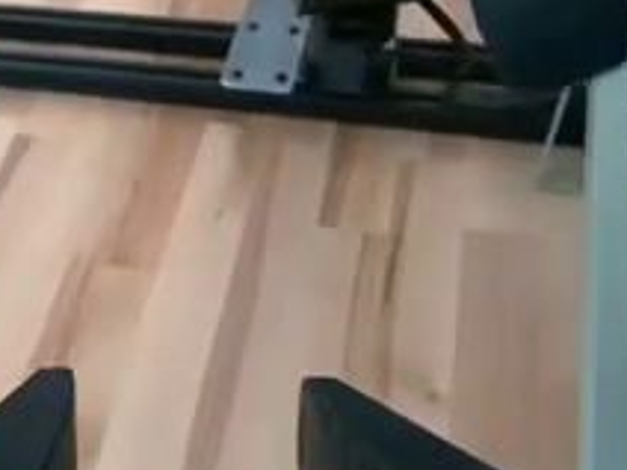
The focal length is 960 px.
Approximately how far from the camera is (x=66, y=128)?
663 mm

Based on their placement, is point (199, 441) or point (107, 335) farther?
point (107, 335)

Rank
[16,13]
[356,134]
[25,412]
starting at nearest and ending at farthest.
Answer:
[25,412] < [356,134] < [16,13]

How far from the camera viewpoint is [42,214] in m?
0.609

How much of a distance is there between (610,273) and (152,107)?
0.375m

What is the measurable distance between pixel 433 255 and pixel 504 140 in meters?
0.114

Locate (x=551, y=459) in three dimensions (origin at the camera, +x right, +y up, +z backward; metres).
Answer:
(0.116, -0.114, -0.517)

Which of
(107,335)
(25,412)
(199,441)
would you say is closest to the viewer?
(25,412)

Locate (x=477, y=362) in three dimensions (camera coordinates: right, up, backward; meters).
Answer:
(0.086, -0.070, -0.553)

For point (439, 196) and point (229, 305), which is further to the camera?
point (439, 196)

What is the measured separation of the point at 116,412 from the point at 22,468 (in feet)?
1.494

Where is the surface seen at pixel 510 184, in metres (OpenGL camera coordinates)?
(0.119, 0.032, -0.644)

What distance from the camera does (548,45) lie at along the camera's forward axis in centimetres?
29.2

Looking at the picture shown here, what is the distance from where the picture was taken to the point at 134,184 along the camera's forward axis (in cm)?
63.1

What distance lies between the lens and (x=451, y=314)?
1.883 feet

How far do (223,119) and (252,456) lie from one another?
0.262 meters

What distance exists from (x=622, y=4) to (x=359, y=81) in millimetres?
384

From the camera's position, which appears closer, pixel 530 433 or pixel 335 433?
pixel 335 433

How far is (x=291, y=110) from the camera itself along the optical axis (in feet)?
2.218

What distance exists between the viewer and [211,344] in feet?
1.809

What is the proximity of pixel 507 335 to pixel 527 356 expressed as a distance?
0.64 inches

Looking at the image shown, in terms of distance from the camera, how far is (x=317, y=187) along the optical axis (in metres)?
0.636

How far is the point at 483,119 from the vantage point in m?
0.664
